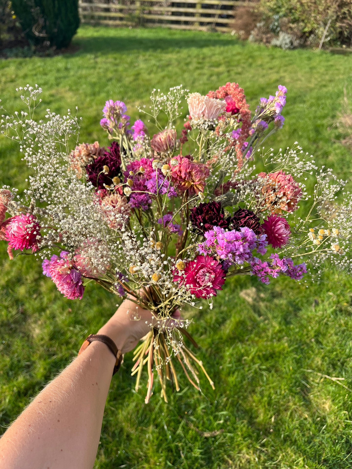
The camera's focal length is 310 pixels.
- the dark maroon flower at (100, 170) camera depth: 16.1 in.
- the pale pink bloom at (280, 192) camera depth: 14.4 in.
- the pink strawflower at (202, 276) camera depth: 13.6 in.
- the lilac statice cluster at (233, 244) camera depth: 13.1 in.
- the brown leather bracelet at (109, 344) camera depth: 20.1 in.
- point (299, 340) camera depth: 29.9 in.
